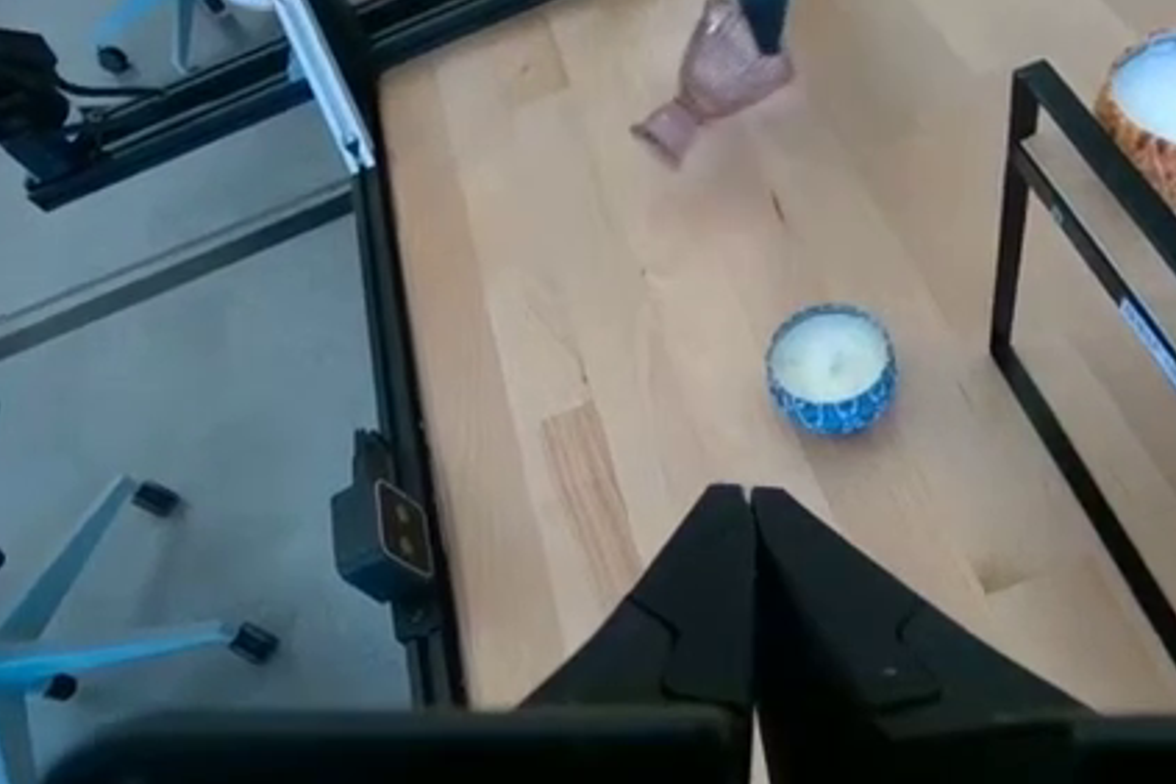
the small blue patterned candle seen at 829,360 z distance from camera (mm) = 440
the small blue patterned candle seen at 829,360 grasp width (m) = 0.060
